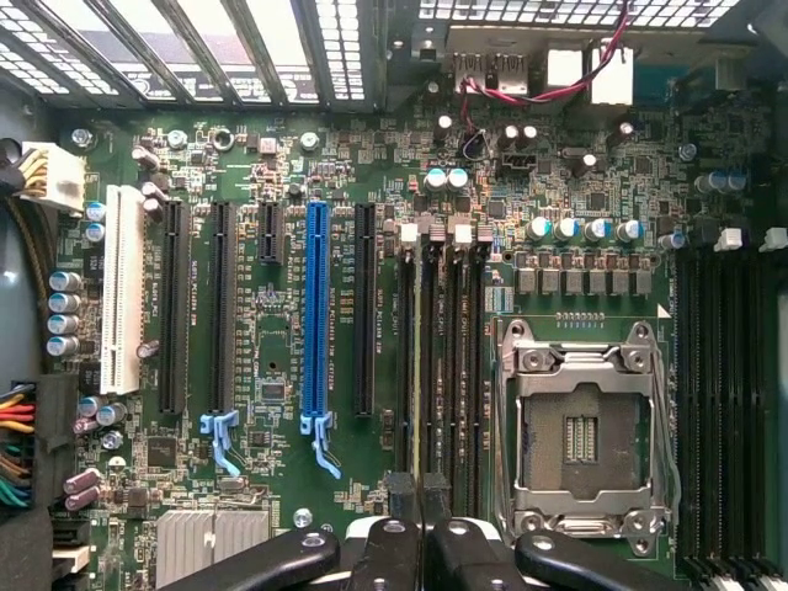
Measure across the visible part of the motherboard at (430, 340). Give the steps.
Actual span ≈ 26.9 cm
Endpoints: (53, 351), (677, 333)
Span in pixels = √((677 − 53)² + (351 − 333)²) = 624 px
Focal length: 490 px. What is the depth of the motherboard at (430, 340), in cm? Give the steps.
Depth = focal length × actual span ÷ span in pixels = 490 × 26.9 ÷ 624 = 21.1 cm
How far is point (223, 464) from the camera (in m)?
0.193
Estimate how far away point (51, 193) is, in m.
0.190
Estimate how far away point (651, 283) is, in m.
0.216
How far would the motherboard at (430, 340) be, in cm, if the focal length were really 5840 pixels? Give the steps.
Depth = focal length × actual span ÷ span in pixels = 5840 × 26.9 ÷ 624 = 251.8 cm
